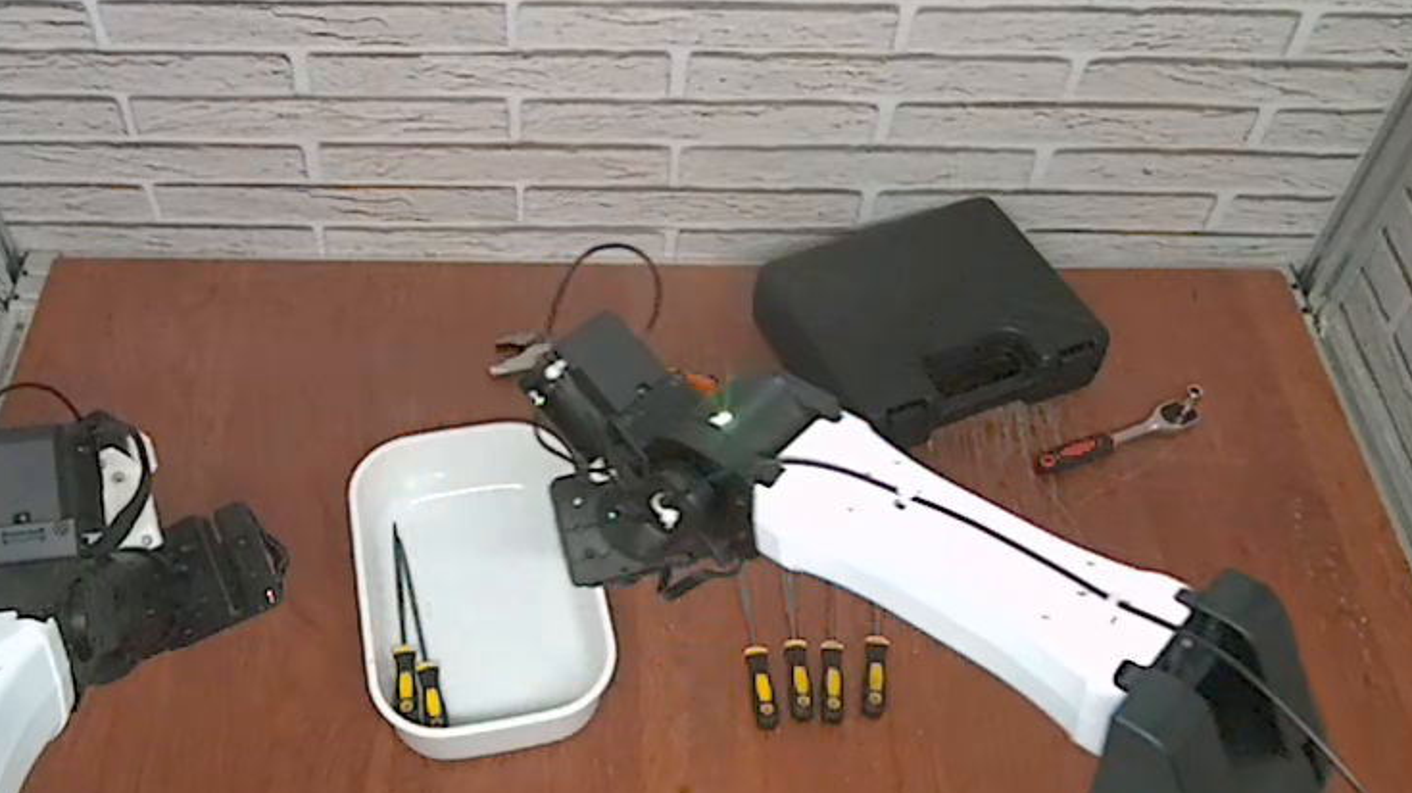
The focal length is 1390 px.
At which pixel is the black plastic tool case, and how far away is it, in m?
(974, 313), 1.148 m
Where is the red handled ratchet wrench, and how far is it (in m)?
(1176, 413), 1.115 m
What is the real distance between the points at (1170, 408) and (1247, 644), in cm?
63.5
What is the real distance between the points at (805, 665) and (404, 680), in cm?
28.2
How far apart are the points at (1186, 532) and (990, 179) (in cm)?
34.3
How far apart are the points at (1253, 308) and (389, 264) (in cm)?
76.1
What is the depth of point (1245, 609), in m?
0.54
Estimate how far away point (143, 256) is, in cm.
126.4
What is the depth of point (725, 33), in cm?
109.0
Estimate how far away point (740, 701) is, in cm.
97.0
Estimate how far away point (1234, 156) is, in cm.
118.1
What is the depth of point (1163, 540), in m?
1.06
